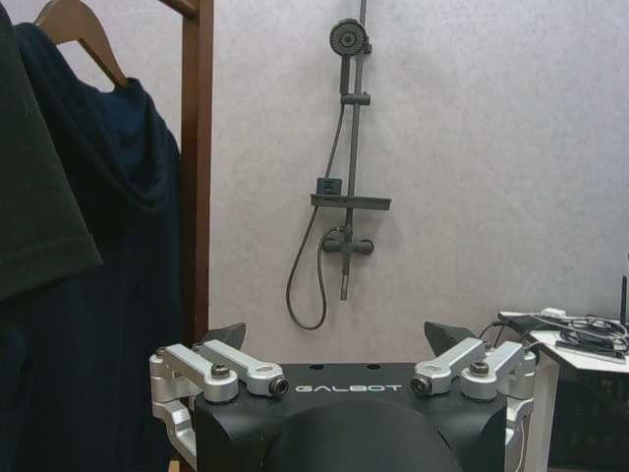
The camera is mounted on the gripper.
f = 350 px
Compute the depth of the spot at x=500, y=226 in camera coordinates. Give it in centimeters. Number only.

121.2

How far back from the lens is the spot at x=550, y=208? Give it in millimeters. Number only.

1194

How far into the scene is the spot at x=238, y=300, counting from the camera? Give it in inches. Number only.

51.1

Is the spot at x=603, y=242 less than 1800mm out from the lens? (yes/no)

Yes.

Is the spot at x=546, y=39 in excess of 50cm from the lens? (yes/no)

Yes.

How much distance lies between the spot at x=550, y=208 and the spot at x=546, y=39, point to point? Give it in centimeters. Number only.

57.4

